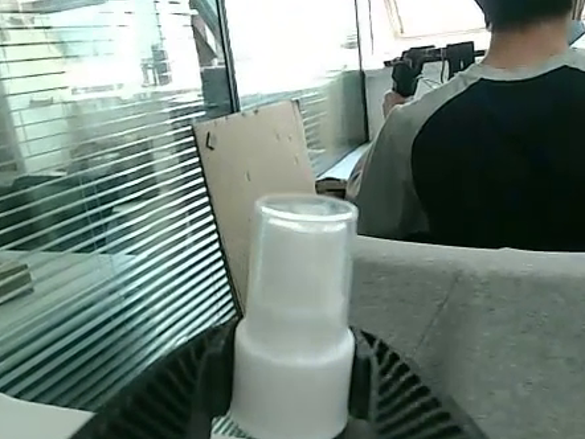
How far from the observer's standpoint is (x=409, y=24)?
2409 mm

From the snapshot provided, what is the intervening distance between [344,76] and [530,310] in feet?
6.042

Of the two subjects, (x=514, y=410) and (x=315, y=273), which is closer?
(x=315, y=273)

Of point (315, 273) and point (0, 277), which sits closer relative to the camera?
point (315, 273)

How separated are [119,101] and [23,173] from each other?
0.269m

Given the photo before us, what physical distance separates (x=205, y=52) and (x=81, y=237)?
1.880 feet

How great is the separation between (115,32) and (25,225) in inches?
16.90

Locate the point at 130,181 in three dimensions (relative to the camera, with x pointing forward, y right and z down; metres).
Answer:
(1.199, -0.323, -0.075)

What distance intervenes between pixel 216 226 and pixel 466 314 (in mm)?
962

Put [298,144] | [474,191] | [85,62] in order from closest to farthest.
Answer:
[474,191], [85,62], [298,144]

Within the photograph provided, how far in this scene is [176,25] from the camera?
1.333 meters

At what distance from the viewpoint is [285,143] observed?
164.4 centimetres

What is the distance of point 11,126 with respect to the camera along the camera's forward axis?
97.0 centimetres

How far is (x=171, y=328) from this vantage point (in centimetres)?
129.7

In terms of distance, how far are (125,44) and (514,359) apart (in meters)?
0.994

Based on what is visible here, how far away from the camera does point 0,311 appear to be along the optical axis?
0.935m

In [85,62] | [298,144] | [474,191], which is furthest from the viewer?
[298,144]

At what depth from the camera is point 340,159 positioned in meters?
2.134

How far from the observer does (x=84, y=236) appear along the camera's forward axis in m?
1.090

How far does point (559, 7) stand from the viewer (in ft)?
2.581

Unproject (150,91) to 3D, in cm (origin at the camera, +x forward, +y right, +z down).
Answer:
(125.1, -29.3, -26.3)

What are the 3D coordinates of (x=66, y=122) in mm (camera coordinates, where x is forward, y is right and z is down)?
(1063, -395, -170)

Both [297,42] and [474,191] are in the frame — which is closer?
[474,191]
